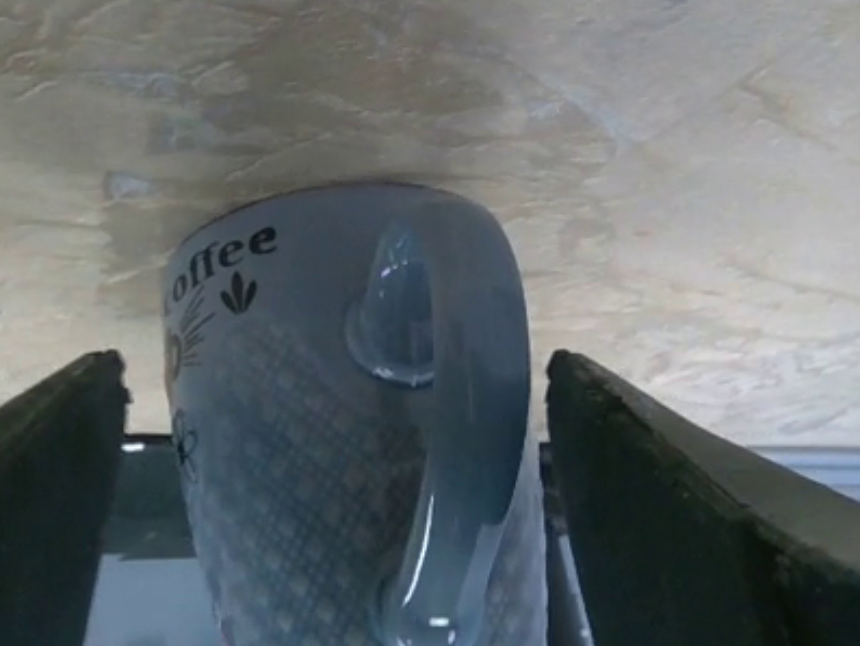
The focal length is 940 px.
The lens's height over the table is 3.3 inches.
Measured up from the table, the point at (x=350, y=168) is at 0.0 inches.
